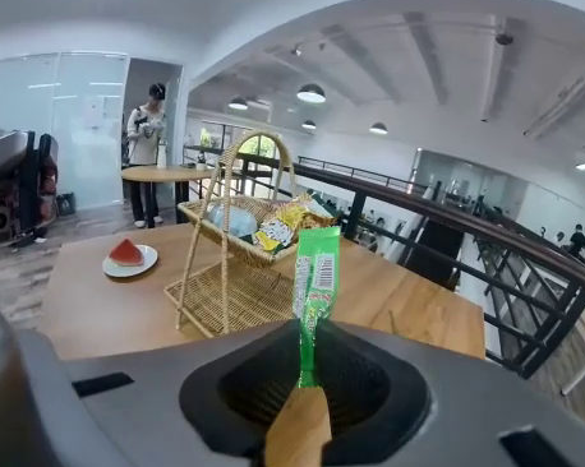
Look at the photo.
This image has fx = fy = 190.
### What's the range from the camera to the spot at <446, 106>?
Close to 401.4 centimeters.

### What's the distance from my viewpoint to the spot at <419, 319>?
About 42.2 centimeters.

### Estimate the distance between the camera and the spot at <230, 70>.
465.4 centimeters, roughly.

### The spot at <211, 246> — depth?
The spot at <211, 246> sits about 61.3 centimeters away.

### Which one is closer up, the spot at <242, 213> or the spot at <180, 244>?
Going with the spot at <242, 213>.

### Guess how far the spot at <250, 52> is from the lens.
165.7 centimeters.

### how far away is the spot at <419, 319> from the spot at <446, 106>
Looks like 676.8 centimeters.

